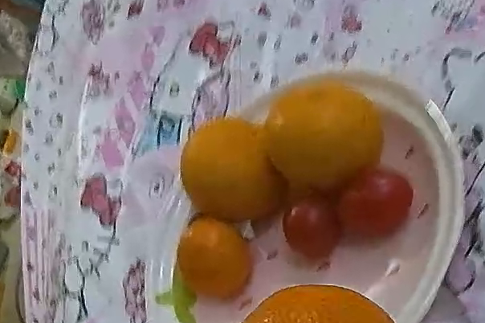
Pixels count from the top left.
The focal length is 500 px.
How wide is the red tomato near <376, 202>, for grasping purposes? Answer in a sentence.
In reality, the red tomato near <376, 202> is 3.4 centimetres wide.
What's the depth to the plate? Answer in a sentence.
The plate sits 23.6 centimetres from the camera.
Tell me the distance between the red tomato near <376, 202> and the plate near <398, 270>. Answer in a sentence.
The 3D distance between the red tomato near <376, 202> and the plate near <398, 270> comes to 3.4 centimetres.
